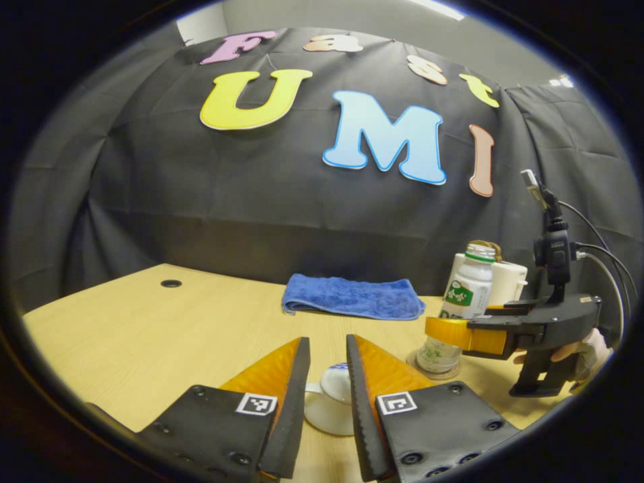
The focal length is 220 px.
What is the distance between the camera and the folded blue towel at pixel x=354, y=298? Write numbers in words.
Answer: four hundred ninety-two millimetres
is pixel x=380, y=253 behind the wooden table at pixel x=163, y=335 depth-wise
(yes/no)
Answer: yes
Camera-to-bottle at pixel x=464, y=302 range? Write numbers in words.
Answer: two hundred two millimetres
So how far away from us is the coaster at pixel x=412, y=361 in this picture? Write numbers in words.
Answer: two hundred sixty-nine millimetres
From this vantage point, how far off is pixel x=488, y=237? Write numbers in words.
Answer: six hundred six millimetres
